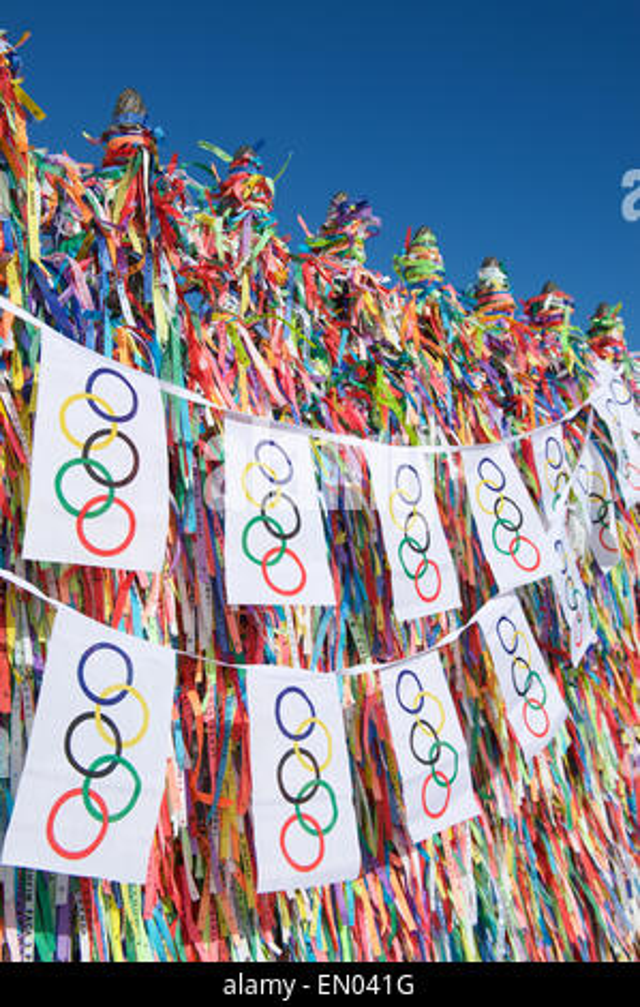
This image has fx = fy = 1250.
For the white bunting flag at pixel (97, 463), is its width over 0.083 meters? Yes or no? yes
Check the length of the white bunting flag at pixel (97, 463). I'd say 0.27 meters.
